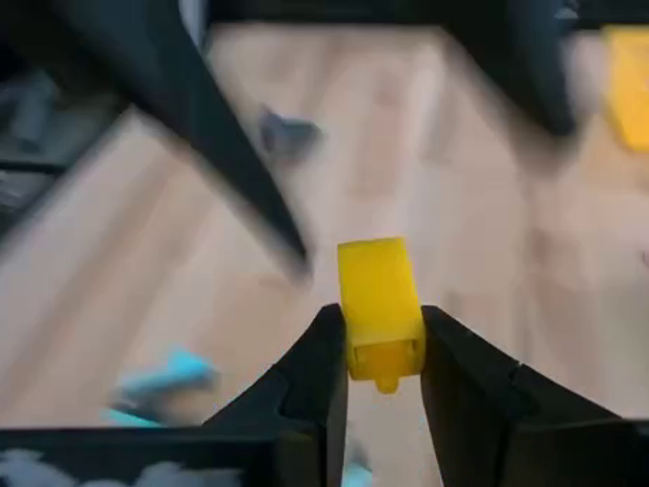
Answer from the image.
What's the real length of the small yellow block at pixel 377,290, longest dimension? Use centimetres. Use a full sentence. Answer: Based on the photo, the length of the small yellow block at pixel 377,290 is estimated at 3.6 cm.
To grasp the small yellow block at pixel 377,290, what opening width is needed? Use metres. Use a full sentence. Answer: Side to side, the width of the small yellow block at pixel 377,290 is about 0.016 m.
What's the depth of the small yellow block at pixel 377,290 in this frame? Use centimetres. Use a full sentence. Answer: The distance from the camera to the small yellow block at pixel 377,290 is 10.4 cm.
